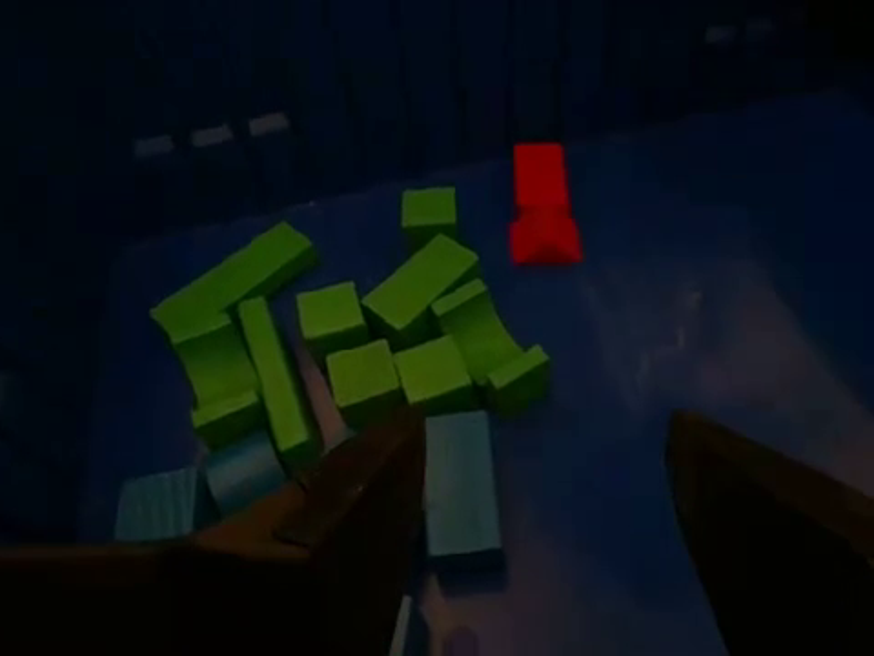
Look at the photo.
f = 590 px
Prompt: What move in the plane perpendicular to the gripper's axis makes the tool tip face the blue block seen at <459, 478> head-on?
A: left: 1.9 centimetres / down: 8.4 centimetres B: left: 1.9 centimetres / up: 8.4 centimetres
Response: A

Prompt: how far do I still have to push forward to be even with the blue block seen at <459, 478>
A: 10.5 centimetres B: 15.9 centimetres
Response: A

